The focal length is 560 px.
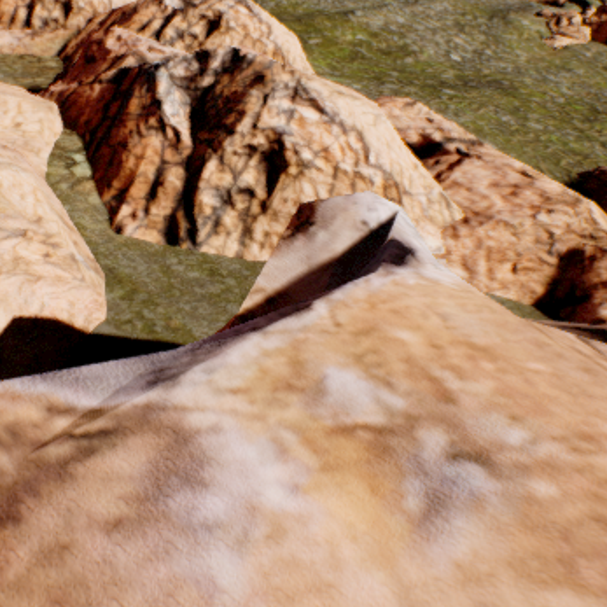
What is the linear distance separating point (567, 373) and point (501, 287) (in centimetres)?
1543

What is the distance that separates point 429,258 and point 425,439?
4020 mm

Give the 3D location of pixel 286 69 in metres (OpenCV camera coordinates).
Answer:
(-0.63, -8.65, 19.72)

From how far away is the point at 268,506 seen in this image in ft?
11.1

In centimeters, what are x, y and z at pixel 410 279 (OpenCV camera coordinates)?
(112, -32, 644)

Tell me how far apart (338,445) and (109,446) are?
4.86 ft

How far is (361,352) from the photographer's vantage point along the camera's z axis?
16.4ft

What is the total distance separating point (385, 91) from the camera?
39.8 metres

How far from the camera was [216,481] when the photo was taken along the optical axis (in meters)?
3.46

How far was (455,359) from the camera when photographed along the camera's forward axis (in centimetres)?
518

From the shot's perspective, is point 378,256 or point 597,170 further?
point 597,170

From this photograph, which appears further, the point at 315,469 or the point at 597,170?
the point at 597,170

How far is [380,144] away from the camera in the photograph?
2021cm

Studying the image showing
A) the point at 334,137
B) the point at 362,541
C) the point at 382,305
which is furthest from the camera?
the point at 334,137

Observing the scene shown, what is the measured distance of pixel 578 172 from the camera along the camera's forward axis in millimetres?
33909

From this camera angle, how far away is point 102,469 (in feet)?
11.0

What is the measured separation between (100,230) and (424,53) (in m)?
45.5

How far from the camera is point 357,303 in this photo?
5705 mm

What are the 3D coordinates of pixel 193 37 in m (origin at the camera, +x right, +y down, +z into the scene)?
(-6.35, -15.51, 30.16)

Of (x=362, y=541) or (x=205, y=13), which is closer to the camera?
(x=362, y=541)

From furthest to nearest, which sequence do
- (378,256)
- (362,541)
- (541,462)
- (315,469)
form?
(378,256) → (541,462) → (315,469) → (362,541)

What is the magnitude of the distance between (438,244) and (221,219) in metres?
7.66

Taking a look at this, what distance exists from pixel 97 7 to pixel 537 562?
4562cm
